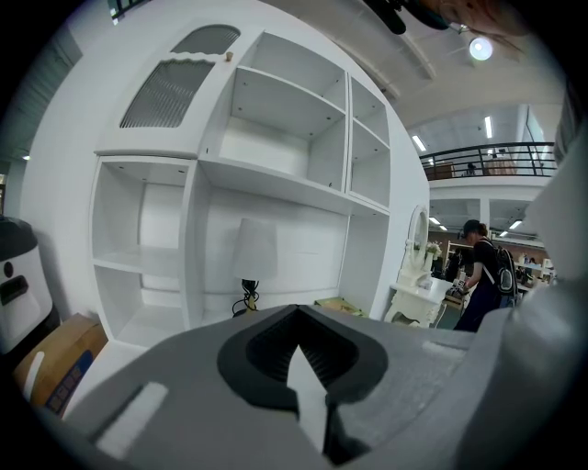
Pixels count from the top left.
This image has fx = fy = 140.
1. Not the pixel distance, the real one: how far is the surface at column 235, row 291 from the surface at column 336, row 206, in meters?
0.551m
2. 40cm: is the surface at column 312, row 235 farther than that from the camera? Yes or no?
yes
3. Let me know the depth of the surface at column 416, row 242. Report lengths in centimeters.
142.3cm
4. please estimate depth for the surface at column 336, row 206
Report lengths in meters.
0.544m
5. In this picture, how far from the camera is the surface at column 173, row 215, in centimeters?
40.4cm
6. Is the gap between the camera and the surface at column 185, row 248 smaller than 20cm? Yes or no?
no
